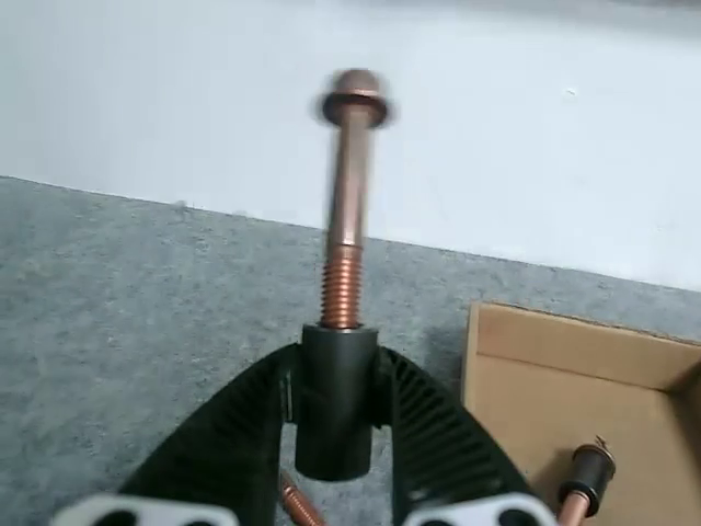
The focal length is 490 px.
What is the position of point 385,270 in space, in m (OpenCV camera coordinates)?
(0.019, 0.006, 0.422)

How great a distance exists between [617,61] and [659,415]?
0.841 ft

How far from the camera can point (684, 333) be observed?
387mm

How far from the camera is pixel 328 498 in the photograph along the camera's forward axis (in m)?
0.233

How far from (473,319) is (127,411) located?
0.661 feet

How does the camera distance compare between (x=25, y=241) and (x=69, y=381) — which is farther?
(x=25, y=241)

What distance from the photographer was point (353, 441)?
10.9cm

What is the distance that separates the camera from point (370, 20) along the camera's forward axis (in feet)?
1.262

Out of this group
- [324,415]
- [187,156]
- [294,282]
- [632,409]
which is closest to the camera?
[324,415]

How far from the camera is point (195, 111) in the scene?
44.2 centimetres

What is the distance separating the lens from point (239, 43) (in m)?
0.407

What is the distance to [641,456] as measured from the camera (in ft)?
0.894

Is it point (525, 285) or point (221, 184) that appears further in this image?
point (221, 184)

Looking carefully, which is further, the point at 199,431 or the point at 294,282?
the point at 294,282

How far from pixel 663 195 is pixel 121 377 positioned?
432 mm

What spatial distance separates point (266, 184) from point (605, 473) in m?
0.354

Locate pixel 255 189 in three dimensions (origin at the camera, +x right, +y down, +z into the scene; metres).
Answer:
(-0.102, -0.071, 0.470)

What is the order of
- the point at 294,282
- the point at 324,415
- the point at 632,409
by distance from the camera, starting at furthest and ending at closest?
the point at 294,282 > the point at 632,409 > the point at 324,415

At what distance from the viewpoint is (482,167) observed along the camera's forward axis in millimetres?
428

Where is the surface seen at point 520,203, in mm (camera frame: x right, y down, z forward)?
(140, -53, 439)

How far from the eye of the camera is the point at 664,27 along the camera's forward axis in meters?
0.359

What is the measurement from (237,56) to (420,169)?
181mm
